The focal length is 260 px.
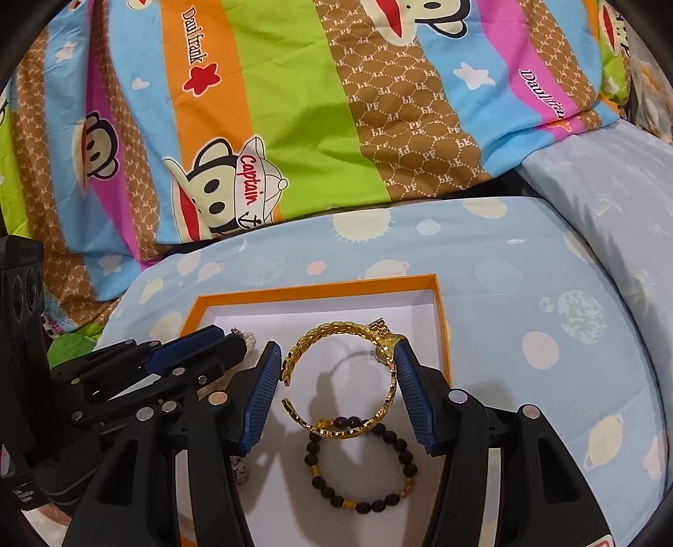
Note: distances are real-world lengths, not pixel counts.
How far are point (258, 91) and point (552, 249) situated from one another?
43.4 centimetres

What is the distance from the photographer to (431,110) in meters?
0.288

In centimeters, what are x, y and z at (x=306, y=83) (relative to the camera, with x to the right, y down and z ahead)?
(-4.7, -29.0, 29.5)

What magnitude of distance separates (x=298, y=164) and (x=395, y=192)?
0.483 feet

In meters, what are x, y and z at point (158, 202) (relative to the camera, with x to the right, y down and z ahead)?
(-0.345, -0.155, 0.398)

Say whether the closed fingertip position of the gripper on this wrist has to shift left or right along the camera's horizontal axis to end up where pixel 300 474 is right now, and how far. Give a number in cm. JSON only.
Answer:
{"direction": "left", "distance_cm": 2.4}

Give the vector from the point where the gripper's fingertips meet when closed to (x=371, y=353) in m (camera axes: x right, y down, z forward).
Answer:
(0.022, 0.012, 0.043)

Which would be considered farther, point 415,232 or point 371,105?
point 371,105

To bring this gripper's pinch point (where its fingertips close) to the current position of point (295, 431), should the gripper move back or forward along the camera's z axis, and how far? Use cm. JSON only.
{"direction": "forward", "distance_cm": 2.0}

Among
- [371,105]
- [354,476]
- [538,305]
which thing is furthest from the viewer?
[371,105]

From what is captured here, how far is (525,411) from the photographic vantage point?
6.2 centimetres

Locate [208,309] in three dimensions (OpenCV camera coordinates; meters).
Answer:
(-0.124, 0.025, 0.228)

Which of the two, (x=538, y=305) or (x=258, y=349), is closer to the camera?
(x=538, y=305)

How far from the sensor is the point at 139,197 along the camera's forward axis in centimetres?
42.0

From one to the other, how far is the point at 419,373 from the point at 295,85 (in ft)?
1.299

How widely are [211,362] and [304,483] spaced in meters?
0.092

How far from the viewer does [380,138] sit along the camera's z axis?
315 mm

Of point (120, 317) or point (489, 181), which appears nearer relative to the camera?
point (489, 181)

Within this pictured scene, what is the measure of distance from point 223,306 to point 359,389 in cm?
14.5

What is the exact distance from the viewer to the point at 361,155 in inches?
13.04

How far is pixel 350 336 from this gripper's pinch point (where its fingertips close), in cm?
5.8

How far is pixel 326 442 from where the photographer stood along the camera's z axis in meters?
0.139

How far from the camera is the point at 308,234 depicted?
279 millimetres

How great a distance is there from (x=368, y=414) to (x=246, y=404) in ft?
0.310

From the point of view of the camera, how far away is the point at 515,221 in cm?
21.6

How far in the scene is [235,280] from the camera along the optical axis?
0.267 m

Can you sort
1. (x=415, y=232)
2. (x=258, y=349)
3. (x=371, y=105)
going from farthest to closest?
(x=371, y=105)
(x=415, y=232)
(x=258, y=349)
